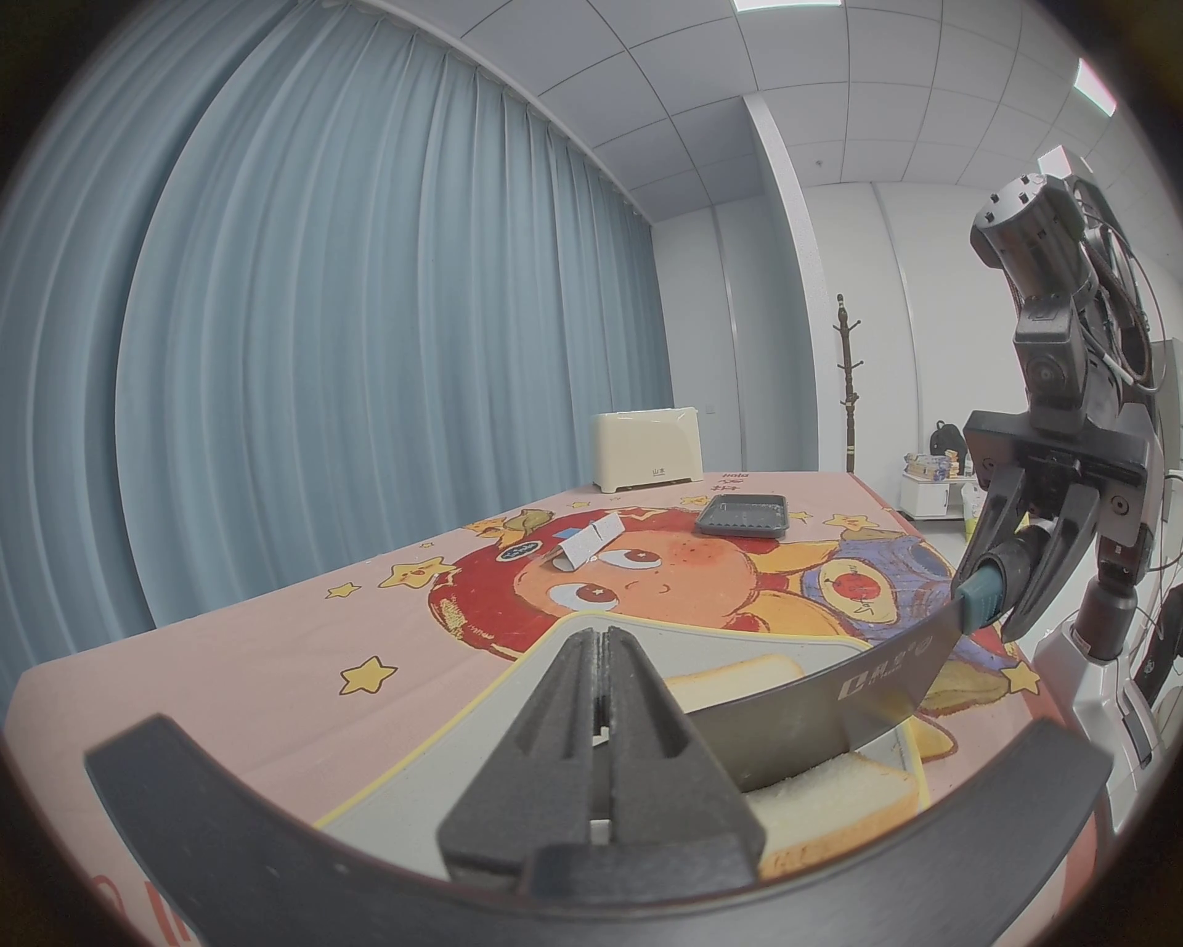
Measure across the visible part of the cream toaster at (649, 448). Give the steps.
Real size ≈ 23.0 cm
Endpoints: (593, 454), (700, 444)
Size in the image = √((700 − 593)² + (454 − 444)²) = 107 px
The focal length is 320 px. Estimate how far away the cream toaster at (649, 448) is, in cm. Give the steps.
Depth = focal length × real size ÷ size in the image = 320 × 23.0 ÷ 107 = 68.8 cm
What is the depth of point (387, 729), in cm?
11.4
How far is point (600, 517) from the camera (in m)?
0.479
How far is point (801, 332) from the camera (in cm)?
153.8
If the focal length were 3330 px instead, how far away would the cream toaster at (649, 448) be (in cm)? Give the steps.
Depth = focal length × real size ÷ size in the image = 3330 × 23.0 ÷ 107 = 715.8 cm
